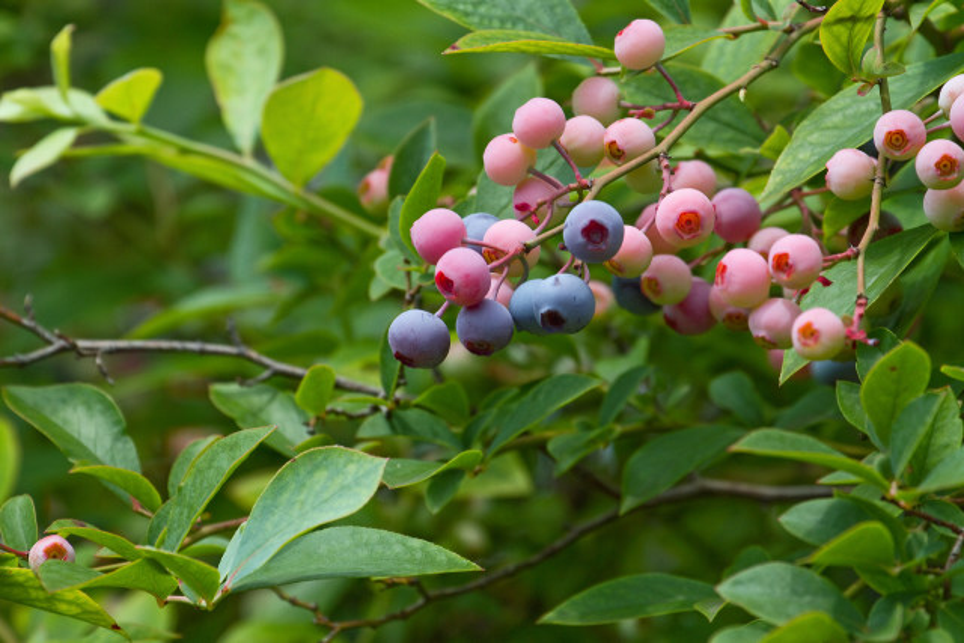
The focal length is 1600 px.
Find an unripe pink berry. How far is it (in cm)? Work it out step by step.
Pixel: (686, 217)
Endpoints: (671, 243), (701, 193)
Size in pixels = √((701 - 671)² + (243 - 193)²) = 58 px
True size ≈ 1.0 cm
Depth = focal length · true size / size in pixels = 1600 · 1.0 / 58 = 27.6 cm
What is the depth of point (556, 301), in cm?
27.8
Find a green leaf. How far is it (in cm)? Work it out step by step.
Pixel: (356, 557)
Endpoints: (232, 588), (473, 563)
Size in pixels = √((473 - 232)² + (588 - 563)²) = 242 px
True size ≈ 4.2 cm
Depth = focal length · true size / size in pixels = 1600 · 4.2 / 242 = 27.8 cm
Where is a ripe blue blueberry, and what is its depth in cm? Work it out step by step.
Pixel: (594, 232)
Endpoints: (585, 261), (600, 201)
Size in pixels = √((600 - 585)² + (261 - 201)²) = 62 px
True size ≈ 1.1 cm
Depth = focal length · true size / size in pixels = 1600 · 1.1 / 62 = 28.4 cm
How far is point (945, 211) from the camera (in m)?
0.28
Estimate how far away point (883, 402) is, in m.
0.26
